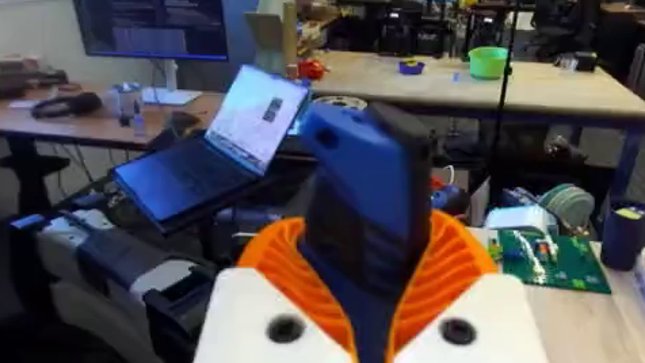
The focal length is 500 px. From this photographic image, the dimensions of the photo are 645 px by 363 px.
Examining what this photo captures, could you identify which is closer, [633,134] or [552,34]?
[633,134]

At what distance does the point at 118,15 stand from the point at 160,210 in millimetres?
1261

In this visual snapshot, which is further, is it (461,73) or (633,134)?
(461,73)

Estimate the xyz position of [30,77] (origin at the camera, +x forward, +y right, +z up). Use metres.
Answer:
(2.228, -1.249, 0.445)

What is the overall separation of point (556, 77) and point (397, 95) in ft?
3.010

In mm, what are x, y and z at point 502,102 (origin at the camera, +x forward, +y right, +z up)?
(1976, 731, 323)

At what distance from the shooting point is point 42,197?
210.0 centimetres

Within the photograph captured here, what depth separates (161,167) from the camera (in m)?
1.183

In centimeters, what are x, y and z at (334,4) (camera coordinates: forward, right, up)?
(452.1, 11.0, 160.2)

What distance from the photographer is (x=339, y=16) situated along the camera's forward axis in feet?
13.901

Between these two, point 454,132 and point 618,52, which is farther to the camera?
point 618,52

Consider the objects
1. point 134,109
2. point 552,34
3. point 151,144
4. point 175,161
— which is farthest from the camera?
point 552,34

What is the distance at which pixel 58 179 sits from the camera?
277.3 cm

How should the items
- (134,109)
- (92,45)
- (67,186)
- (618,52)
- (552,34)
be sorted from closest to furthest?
(134,109)
(92,45)
(67,186)
(618,52)
(552,34)

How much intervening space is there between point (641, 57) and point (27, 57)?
15.047 feet

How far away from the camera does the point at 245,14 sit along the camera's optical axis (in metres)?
2.333

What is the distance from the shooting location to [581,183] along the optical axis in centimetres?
205.1

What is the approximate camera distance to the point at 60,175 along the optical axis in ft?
9.104

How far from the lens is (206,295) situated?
1.400 feet

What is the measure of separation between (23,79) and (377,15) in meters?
2.301

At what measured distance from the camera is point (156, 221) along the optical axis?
1001 millimetres

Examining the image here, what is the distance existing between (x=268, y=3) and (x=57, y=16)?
1086 mm

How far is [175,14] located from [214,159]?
95.6cm
